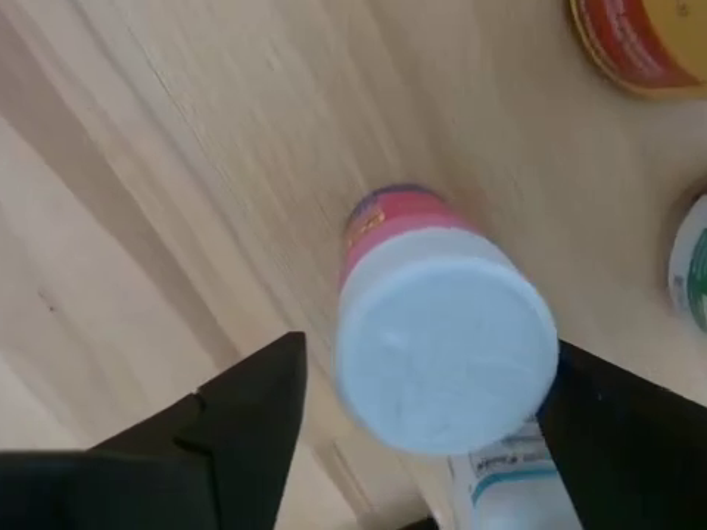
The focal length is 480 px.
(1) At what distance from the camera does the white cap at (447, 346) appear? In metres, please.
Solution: 0.077 metres
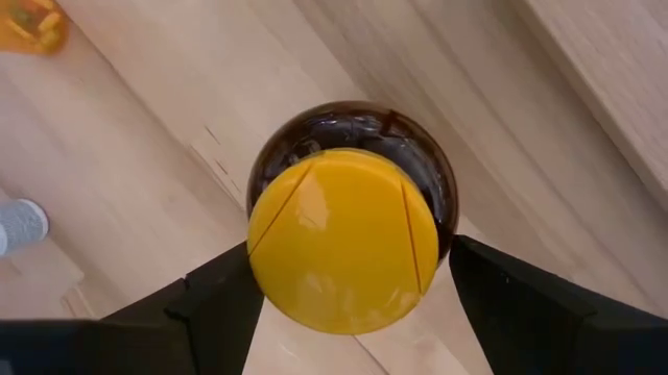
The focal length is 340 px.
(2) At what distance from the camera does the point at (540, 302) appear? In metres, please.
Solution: 0.067 metres
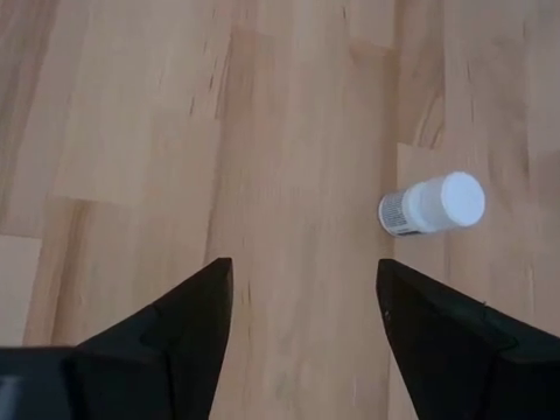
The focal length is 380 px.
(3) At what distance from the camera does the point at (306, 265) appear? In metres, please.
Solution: 0.261 metres
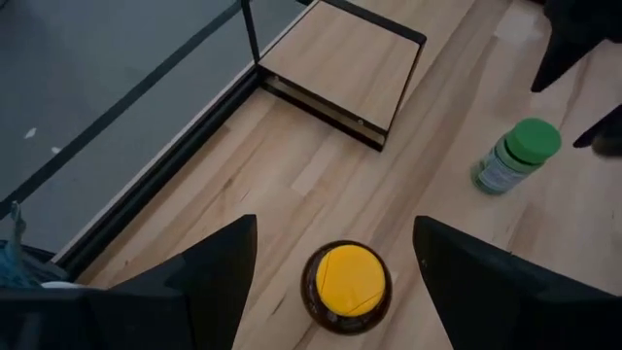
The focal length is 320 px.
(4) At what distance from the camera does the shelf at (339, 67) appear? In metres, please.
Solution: 0.416 metres
